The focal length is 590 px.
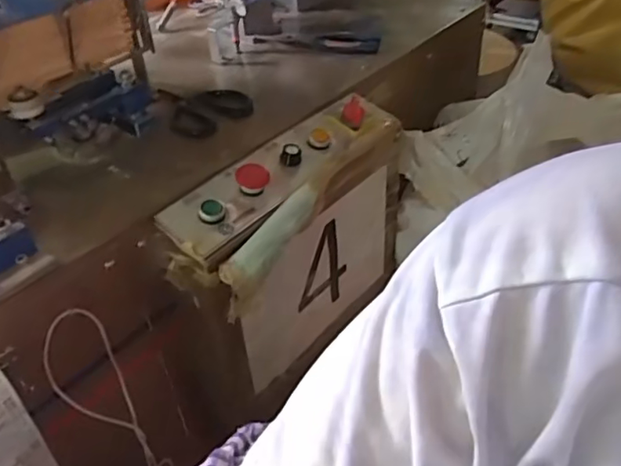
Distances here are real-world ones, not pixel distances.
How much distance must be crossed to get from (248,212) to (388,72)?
0.380 metres

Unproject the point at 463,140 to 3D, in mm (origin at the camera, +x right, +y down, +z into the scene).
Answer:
(232, -141, 890)

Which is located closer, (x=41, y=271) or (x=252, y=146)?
(x=41, y=271)

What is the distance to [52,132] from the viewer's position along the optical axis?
2.187 ft

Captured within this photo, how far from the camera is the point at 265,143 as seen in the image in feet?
2.357

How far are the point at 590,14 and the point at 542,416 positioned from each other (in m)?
1.438

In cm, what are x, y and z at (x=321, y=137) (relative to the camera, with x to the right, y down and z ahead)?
(1.3, -11.9, 73.0)

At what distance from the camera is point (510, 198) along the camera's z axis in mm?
218

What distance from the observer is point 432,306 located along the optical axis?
8.69 inches

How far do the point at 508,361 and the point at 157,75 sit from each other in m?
0.779

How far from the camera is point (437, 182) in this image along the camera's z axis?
0.874 metres

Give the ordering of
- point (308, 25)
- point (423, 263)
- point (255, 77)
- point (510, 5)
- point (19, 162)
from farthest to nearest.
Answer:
point (510, 5) → point (308, 25) → point (255, 77) → point (19, 162) → point (423, 263)

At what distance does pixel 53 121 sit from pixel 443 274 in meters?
0.570

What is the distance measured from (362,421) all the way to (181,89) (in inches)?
26.71

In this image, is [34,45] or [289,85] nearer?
[34,45]

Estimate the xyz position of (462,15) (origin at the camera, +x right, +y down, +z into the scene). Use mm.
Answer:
(262, -376, 1012)

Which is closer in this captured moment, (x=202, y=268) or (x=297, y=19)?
(x=202, y=268)

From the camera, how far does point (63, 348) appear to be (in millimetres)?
601

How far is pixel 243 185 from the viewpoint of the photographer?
0.654 meters

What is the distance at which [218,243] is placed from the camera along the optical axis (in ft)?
2.039

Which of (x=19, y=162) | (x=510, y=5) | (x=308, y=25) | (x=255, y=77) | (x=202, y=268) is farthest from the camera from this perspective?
(x=510, y=5)

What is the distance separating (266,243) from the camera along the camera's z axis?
62.9 cm

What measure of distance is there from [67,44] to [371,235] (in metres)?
0.485
